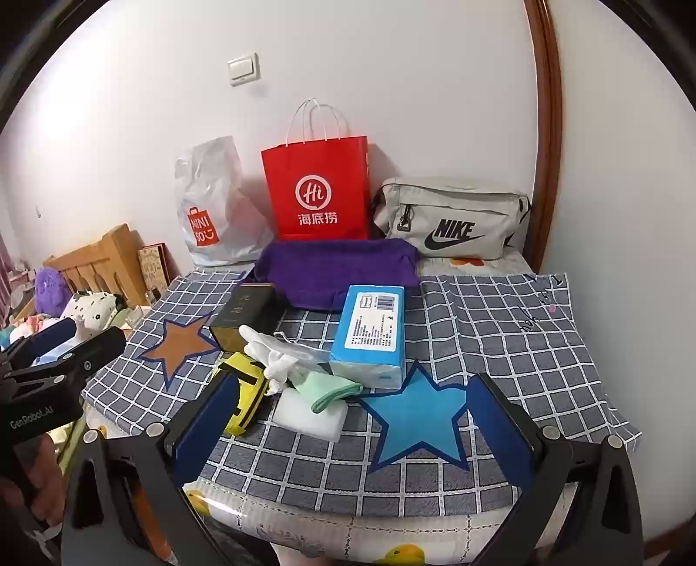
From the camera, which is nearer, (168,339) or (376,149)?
(168,339)

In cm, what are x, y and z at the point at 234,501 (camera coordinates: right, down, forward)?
(-13.5, 23.2, 21.5)

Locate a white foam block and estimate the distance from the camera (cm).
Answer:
(311, 414), 28.4 cm

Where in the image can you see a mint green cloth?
(331,390)

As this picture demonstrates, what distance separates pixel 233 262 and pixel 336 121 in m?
0.446

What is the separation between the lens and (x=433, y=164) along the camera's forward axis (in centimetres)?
61.2

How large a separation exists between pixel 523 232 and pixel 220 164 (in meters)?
0.835

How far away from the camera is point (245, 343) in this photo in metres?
0.386

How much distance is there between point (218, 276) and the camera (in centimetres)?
61.1

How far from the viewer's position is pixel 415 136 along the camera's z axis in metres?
0.574

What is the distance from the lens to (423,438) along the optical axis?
271 mm

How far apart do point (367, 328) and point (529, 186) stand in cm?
64.3

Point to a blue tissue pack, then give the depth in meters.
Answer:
(372, 331), 0.349 meters

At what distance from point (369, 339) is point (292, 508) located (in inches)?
8.99

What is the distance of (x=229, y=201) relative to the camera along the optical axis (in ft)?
1.767

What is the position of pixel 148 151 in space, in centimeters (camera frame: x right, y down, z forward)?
(-70.1, -49.5, 61.7)

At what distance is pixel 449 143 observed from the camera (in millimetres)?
572

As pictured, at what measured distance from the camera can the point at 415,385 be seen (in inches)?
13.33

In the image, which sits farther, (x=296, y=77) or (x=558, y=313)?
(x=296, y=77)
